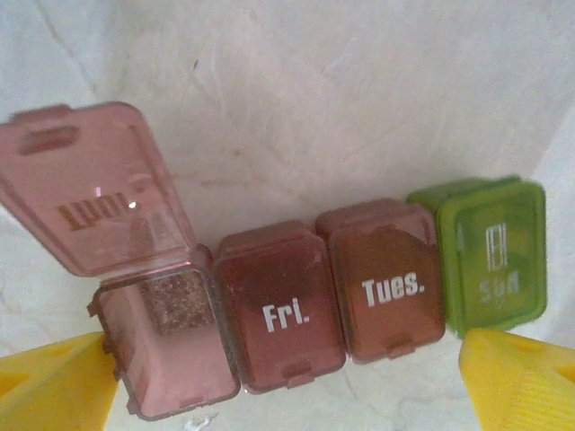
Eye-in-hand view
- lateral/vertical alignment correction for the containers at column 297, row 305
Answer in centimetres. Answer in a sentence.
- Aligning the claw with the containers at column 297, row 305 in the gripper frame takes 0.2 centimeters to the right and 1.4 centimeters up.
